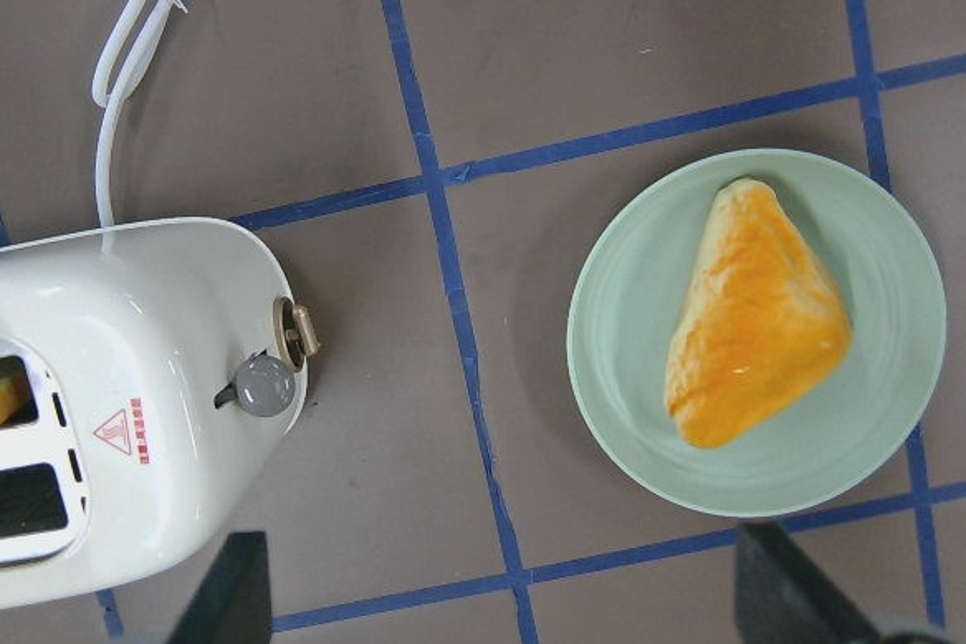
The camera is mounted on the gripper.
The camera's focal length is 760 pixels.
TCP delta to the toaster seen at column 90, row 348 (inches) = 5.4 left, then 0.7 up, then 4.5 forward
